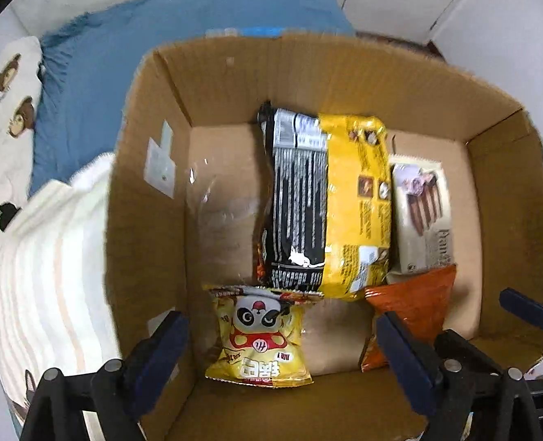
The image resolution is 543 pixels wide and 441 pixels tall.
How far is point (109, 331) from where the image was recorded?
0.544 feet

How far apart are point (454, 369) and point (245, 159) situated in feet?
0.603

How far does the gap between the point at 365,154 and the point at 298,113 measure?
0.195 ft

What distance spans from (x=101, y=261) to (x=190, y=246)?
8.0cm

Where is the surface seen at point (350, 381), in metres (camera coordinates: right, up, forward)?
(0.057, -0.117, 0.150)

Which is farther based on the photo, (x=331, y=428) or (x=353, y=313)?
(x=353, y=313)

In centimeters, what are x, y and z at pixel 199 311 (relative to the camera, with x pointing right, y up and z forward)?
(-5.4, -6.7, 17.3)

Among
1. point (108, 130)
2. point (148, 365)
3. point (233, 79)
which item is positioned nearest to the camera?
point (148, 365)

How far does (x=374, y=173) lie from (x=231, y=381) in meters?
0.173

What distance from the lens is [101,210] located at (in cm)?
17.7

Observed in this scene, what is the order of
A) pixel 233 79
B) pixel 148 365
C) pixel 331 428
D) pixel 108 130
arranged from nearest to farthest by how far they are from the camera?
pixel 148 365
pixel 331 428
pixel 233 79
pixel 108 130

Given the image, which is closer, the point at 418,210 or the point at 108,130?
the point at 418,210

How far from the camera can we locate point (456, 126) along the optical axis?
17.8 centimetres

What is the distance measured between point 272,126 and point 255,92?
28 mm

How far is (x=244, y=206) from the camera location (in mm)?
186

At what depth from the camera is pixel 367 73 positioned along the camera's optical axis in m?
0.138

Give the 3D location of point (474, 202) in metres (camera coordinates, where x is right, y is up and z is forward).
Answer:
(0.205, 0.024, 0.194)

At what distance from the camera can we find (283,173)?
158 millimetres

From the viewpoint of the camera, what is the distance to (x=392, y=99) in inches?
6.38

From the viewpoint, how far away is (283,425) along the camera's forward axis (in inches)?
4.22

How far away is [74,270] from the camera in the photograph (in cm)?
16.1

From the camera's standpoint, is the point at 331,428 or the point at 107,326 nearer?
the point at 331,428
